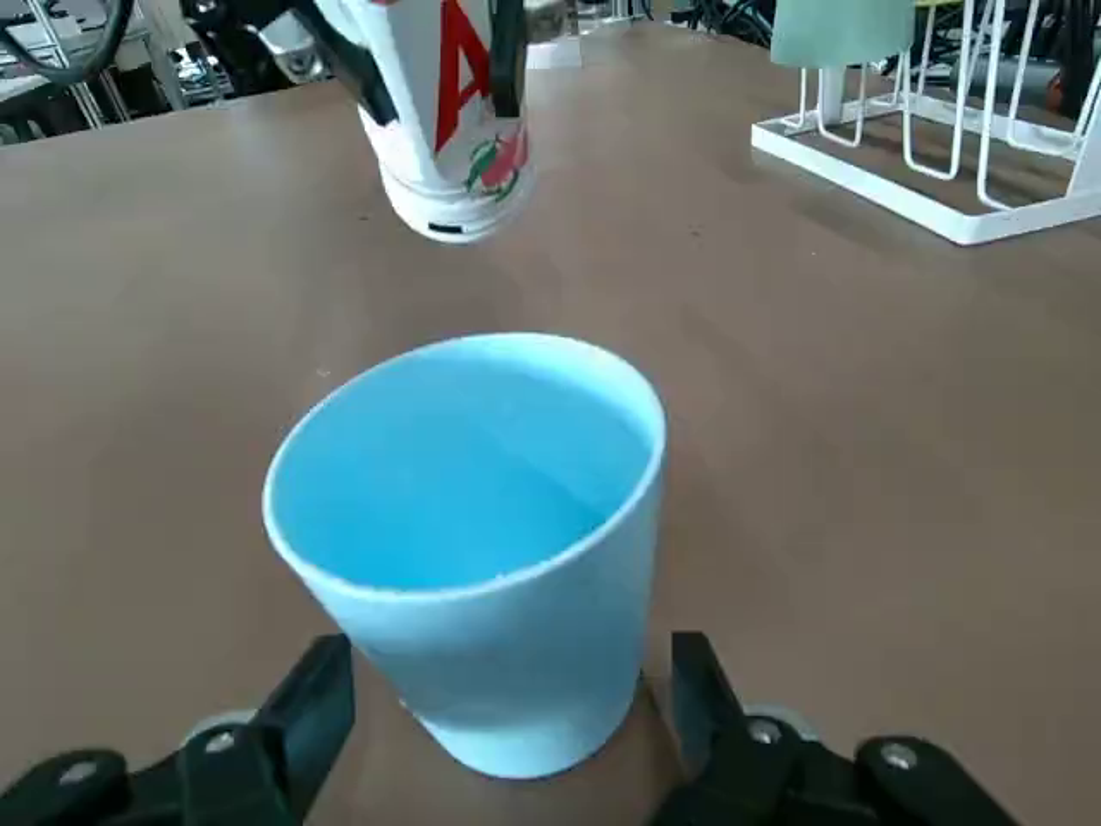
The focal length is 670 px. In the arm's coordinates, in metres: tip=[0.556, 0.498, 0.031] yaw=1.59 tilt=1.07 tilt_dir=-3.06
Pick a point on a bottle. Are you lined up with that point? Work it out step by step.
Bottle: at (442, 121)
Where the gripper would land if lowered vertically: (533, 708)
Offset right in the image ≈ -0.008 m
Offset up in the image ≈ 0.103 m
Image right, in the arm's axes = (cos(yaw), sin(yaw)) = (cos(1.59), sin(1.59)) = (-0.019, 1.000)
Image up, in the arm's axes = (-sin(yaw), cos(yaw)) = (-1.000, -0.019)
Move = offset right · image right + offset up · image up = -0.008 · (-0.019, 1.000) + 0.103 · (-1.000, -0.019) = (-0.103, -0.010) m
Goal = tip + move = (0.556, 0.498) + (-0.103, -0.010) = (0.453, 0.488) m
Length of the move = √((-0.103)² + (-0.010)²) = 0.103 m
Lined up (within 0.02 m)? 0.103 ≥ 0.02, so no
